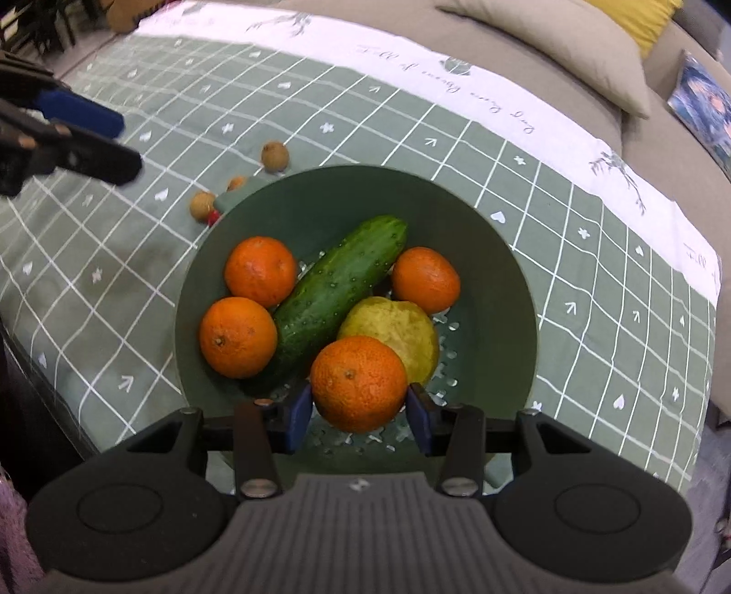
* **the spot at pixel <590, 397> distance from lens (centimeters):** 25
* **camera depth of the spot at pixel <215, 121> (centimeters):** 31
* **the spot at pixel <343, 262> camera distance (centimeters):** 21
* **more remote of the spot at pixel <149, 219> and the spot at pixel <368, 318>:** spot at pixel <149, 219>
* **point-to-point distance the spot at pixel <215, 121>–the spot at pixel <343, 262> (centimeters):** 26
